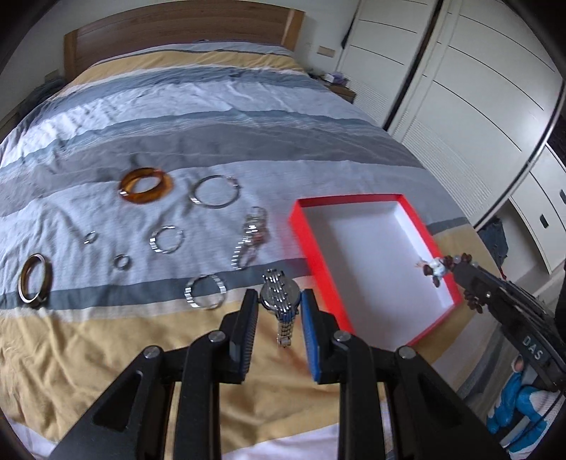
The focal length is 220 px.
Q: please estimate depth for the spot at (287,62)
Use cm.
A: About 101.9 cm.
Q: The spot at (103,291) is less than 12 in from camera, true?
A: Yes.
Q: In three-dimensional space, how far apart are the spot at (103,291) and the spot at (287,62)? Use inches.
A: About 56.9 in.
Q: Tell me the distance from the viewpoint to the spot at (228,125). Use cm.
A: About 41.1 cm.
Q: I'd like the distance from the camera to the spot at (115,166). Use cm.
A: About 27.6 cm.
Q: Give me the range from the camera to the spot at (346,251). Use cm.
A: About 27.4 cm.
